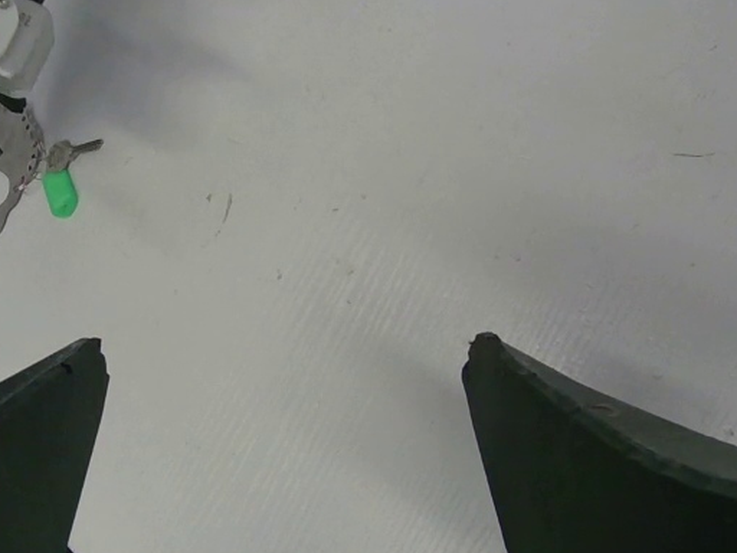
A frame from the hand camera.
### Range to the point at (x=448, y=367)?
30 centimeters.

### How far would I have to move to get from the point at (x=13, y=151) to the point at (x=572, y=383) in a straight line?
48 centimeters.

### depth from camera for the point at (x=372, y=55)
34 centimeters.

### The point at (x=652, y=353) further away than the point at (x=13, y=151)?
Nope.

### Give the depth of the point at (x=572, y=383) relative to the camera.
12 centimeters.

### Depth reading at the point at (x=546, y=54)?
31 centimeters.

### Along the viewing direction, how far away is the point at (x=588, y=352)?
27 centimeters.

